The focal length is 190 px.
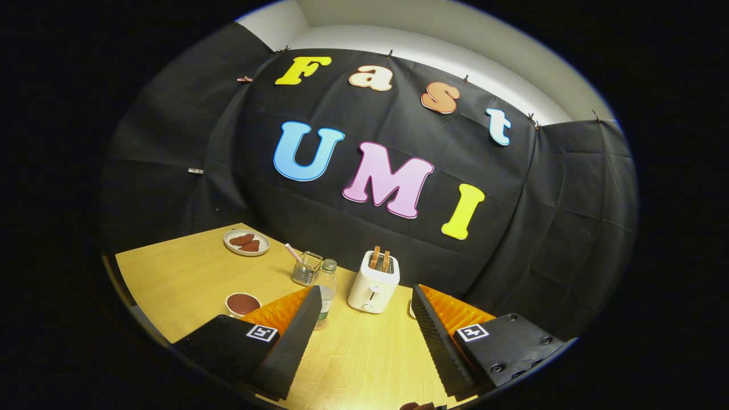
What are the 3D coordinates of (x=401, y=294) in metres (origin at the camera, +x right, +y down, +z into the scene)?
(0.125, 0.376, 0.671)

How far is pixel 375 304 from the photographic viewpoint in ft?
1.567

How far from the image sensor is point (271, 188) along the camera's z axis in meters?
0.826

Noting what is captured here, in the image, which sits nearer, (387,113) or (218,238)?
(218,238)

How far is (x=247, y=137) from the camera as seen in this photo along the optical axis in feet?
2.616

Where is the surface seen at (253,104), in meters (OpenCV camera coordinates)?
(-0.699, -0.743, 0.768)

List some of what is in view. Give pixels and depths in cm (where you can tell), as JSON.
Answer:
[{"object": "clear bottle", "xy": [326, 292]}, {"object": "small wire holder", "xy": [306, 268]}, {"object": "white plate", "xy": [246, 242], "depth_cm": 65.9}, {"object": "white cup", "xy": [242, 303], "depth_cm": 27.3}, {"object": "white toaster", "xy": [373, 282], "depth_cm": 47.5}, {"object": "wooden table", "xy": [364, 358]}]

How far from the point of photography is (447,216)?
0.812 metres

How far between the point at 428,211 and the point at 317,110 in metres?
0.782

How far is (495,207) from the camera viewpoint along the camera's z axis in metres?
0.802

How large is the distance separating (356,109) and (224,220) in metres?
1.055

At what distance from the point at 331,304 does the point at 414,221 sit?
535 millimetres

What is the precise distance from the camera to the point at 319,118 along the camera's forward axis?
30.56 inches

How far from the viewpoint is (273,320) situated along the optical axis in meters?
0.080

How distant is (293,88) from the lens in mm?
757

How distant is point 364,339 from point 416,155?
2.663 ft

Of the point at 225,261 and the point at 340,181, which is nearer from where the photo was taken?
the point at 225,261

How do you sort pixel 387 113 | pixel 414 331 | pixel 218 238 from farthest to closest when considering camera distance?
1. pixel 387 113
2. pixel 218 238
3. pixel 414 331
